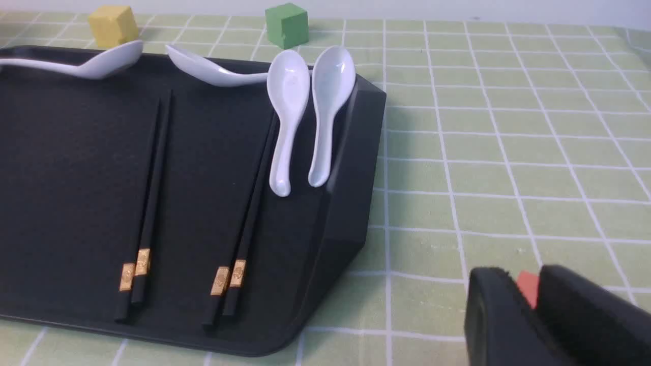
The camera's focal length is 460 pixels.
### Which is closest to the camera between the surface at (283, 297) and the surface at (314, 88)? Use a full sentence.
Looking at the surface at (283, 297) and the surface at (314, 88), the camera sits closer to the surface at (283, 297).

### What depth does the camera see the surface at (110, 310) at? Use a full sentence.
The picture puts the surface at (110, 310) at a depth of 25.8 centimeters.

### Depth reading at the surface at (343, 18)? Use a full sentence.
The picture puts the surface at (343, 18) at a depth of 53.8 centimeters.

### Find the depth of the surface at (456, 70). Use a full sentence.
The surface at (456, 70) has a depth from the camera of 45.1 centimeters.

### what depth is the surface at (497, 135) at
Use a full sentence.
Along the camera's viewing axis, the surface at (497, 135) is 37.6 centimeters out.

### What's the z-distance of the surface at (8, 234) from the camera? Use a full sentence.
The surface at (8, 234) lies at roughly 29.6 centimeters from the camera.

